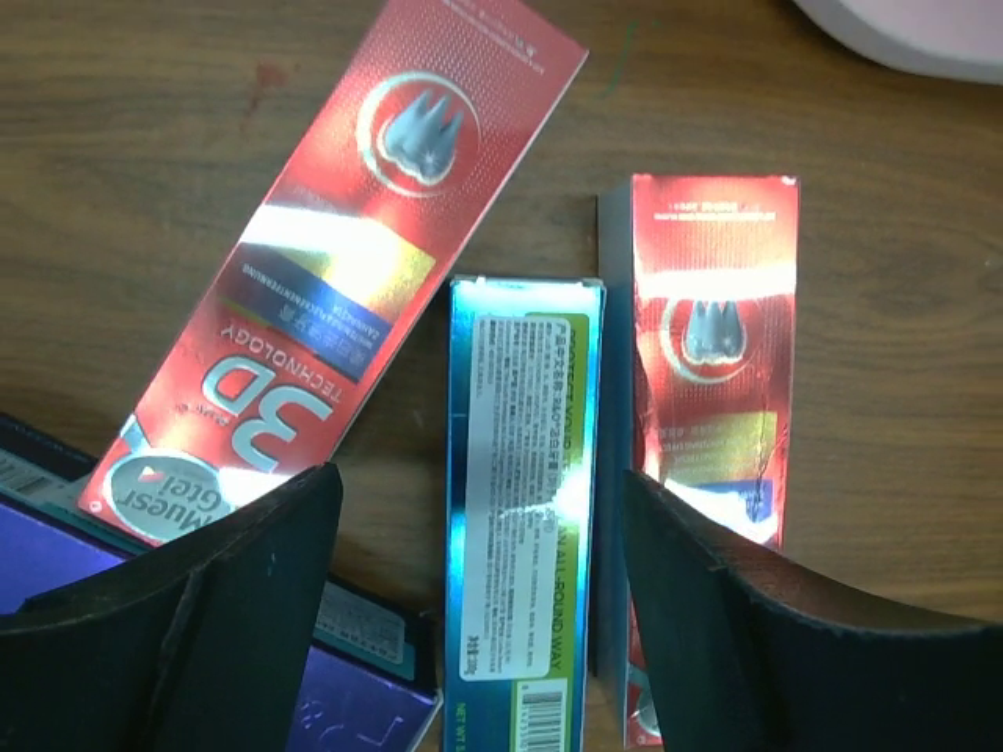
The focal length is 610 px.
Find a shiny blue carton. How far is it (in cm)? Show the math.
Position in the image: (524, 336)
Endpoints: (447, 513), (589, 518)
Apparent span = sqrt((589 - 447)^2 + (518 - 513)^2) = 142 px
Physical span: about 4.6 cm
Distance = focal length * physical span / apparent span = 610 * 4.6 / 142 = 19.8 cm
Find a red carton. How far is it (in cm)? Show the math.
Position in the image: (450, 86)
Endpoints: (249, 222), (411, 326)
Apparent span = sqrt((411 - 249)^2 + (326 - 222)^2) = 193 px
Physical span: about 5.4 cm
Distance = focal length * physical span / apparent span = 610 * 5.4 / 193 = 17.1 cm
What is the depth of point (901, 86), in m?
0.24
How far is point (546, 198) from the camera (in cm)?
22.3
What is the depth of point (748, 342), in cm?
19.7
